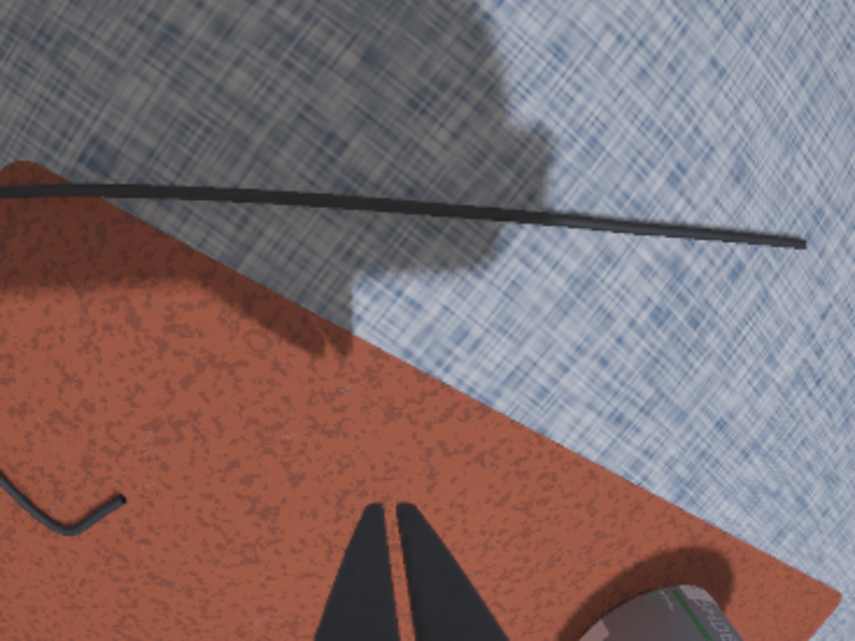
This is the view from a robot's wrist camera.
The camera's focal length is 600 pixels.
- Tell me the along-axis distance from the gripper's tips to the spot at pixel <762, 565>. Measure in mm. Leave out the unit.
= 67
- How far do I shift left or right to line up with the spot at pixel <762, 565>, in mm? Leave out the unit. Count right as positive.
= 176
